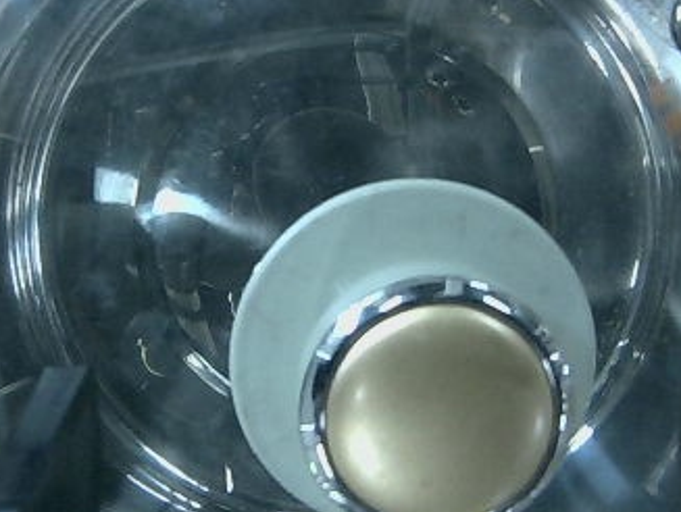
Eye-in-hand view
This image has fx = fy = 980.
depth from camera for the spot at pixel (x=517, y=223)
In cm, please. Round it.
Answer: 18 cm
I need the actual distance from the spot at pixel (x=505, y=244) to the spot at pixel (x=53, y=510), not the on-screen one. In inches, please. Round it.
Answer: 3 in
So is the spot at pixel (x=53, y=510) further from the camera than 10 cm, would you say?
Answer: Yes
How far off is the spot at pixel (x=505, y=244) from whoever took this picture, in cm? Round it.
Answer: 17 cm
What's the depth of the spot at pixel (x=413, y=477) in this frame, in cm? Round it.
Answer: 16 cm
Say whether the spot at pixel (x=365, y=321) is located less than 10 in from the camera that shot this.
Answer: Yes
